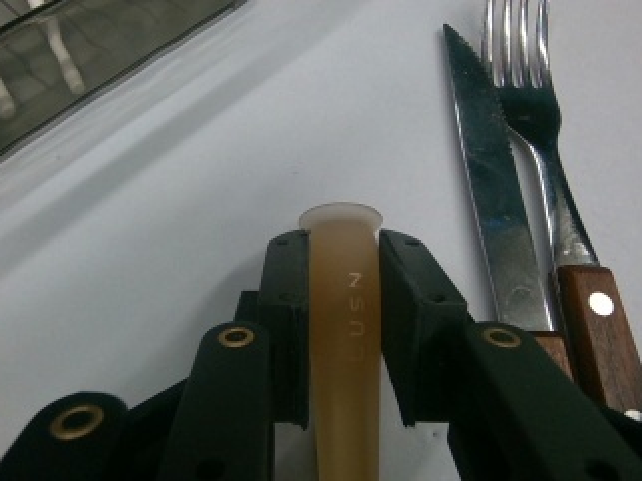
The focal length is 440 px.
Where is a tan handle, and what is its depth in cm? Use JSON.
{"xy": [604, 363], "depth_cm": 9.8}
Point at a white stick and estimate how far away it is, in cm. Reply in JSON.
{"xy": [3, 93], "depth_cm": 11.2}
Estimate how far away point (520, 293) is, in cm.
10.9
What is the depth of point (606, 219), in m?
0.13
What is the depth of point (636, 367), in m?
0.10
